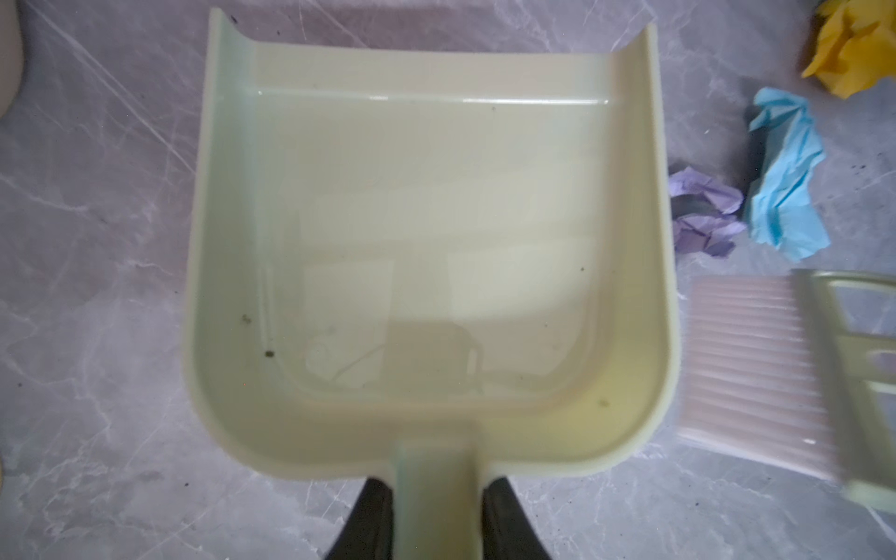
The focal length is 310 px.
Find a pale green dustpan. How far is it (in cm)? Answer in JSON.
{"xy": [426, 232], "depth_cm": 10.3}
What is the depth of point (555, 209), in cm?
10.1
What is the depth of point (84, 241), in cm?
14.9
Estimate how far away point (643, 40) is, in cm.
9.2
